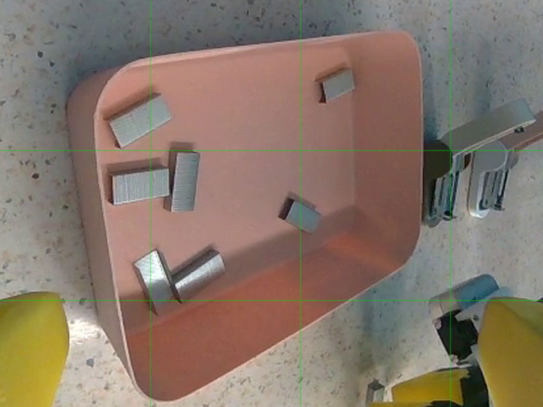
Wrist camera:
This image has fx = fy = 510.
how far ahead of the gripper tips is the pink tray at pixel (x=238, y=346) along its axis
86 millimetres.
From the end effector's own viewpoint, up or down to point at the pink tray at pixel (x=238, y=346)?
Down.
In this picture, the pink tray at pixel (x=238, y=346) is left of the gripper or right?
Left.
